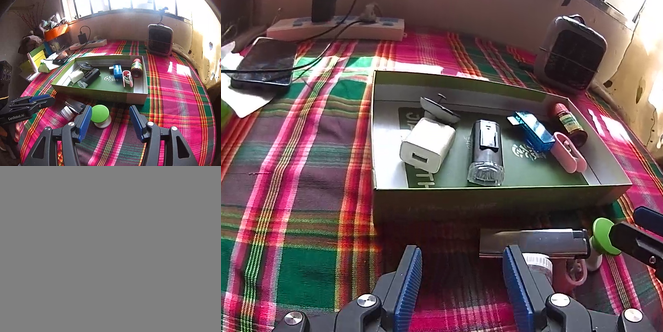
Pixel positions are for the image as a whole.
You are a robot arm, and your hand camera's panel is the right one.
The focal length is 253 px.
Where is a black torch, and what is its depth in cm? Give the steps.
Location: (486, 152)
Edges: (472, 151), (502, 155)
Size in pixels = √((502 - 472)² + (155 - 151)²) = 30 px
True size ≈ 2.4 cm
Depth = focal length · true size / size in pixels = 253 · 2.4 / 30 = 20.2 cm
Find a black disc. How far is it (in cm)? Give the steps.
Location: (439, 108)
Edges: (420, 104), (459, 120)
Size in pixels = √((459 - 420)² + (120 - 104)²) = 42 px
True size ≈ 3.8 cm
Depth = focal length · true size / size in pixels = 253 · 3.8 / 42 = 22.9 cm
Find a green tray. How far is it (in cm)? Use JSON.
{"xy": [498, 196], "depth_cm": 16.3}
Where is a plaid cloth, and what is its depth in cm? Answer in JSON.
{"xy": [256, 220], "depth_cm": 12.9}
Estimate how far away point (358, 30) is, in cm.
34.1
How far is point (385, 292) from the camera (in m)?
0.084
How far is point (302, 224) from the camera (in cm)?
14.0
